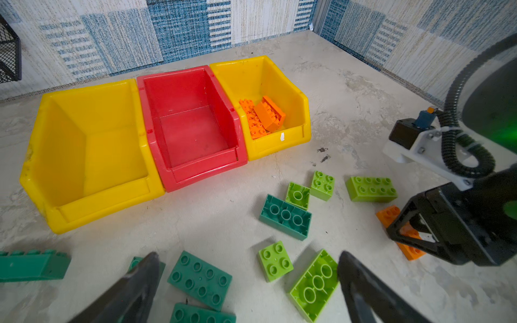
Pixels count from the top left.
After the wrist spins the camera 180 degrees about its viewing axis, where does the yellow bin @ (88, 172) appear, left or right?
right

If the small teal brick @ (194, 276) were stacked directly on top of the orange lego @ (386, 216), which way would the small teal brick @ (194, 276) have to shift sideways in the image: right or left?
right

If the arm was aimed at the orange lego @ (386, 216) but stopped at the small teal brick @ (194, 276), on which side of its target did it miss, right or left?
left

